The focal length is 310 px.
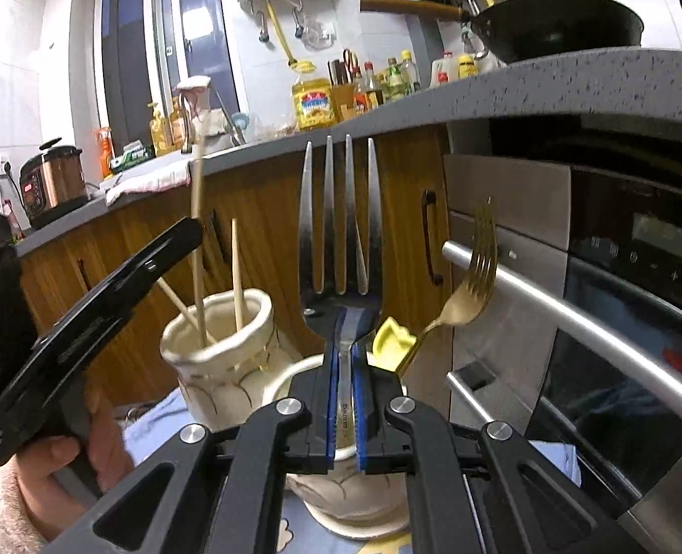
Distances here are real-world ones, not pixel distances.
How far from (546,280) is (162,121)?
56.76 inches

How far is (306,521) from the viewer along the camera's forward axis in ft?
0.595

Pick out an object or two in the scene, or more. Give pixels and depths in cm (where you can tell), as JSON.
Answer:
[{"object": "cream ceramic holder", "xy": [222, 337]}, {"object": "steel oven", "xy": [646, 294]}, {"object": "yellow utensil", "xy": [393, 339], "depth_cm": 16.0}, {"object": "silver fork", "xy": [341, 307], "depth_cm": 11.5}, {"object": "bar handle", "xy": [571, 314], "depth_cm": 18.0}, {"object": "gold fork", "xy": [476, 279], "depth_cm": 12.6}]

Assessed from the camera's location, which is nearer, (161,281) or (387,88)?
(161,281)

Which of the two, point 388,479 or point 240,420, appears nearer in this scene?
point 388,479

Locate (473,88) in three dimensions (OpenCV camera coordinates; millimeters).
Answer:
(121, -171, 222)

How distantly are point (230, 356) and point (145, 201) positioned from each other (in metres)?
0.737

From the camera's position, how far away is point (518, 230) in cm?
27.2

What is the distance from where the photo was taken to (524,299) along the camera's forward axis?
0.752 ft

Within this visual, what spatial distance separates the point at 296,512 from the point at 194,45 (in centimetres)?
173.4

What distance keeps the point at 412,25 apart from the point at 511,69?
1.128 metres

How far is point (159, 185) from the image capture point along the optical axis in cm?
65.2

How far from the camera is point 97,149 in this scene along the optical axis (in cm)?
102.6

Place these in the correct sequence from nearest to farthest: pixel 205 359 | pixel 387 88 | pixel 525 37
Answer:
pixel 205 359
pixel 525 37
pixel 387 88

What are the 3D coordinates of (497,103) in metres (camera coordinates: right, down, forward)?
(0.132, -0.145, 0.204)

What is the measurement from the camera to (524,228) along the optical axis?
26.2 cm

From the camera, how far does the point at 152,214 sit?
2.293ft

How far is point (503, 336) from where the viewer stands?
0.343 m
